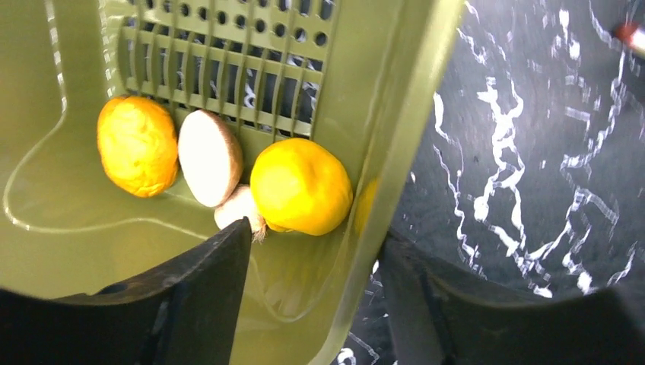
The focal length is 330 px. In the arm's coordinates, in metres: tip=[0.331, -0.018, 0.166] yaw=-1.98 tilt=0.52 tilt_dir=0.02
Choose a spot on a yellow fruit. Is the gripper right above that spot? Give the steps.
Yellow fruit: pixel (135, 127)
Going straight down, the gripper lands at: (352, 148)
Gap right in the picture ≈ -0.161 m
Gap up in the picture ≈ 0.020 m
Picture right, in the arm's axes = (cos(yaw), sin(yaw)) = (cos(-1.98), sin(-1.98)) = (-0.398, -0.917)
Picture up, in the arm's axes = (-sin(yaw), cos(yaw)) = (0.917, -0.398)
Move = gap right × picture right + gap up × picture up = -0.161 × (-0.398, -0.917) + 0.020 × (0.917, -0.398) = (0.082, 0.140) m
Goal = tip + move = (0.331, -0.018) + (0.082, 0.140) = (0.413, 0.122) m
Distance to move = √(0.082² + 0.140²) = 0.162 m
Lined up (within 0.02 m)? 0.162 ≥ 0.02, so no
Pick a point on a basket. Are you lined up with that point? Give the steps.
Basket: pixel (319, 70)
Going straight down, the gripper lands at: (352, 148)
Gap right in the picture ≈ -0.028 m
Gap up in the picture ≈ 0.059 m
Picture right, in the arm's axes = (cos(yaw), sin(yaw)) = (cos(-1.98), sin(-1.98)) = (-0.398, -0.917)
Picture up, in the arm's axes = (-sin(yaw), cos(yaw)) = (0.917, -0.398)
Move = gap right × picture right + gap up × picture up = -0.028 × (-0.398, -0.917) + 0.059 × (0.917, -0.398) = (0.065, 0.002) m
Goal = tip + move = (0.331, -0.018) + (0.065, 0.002) = (0.396, -0.016) m
Distance to move = √(0.065² + 0.002²) = 0.065 m
Lined up (within 0.02 m)? 0.065 ≥ 0.02, so no
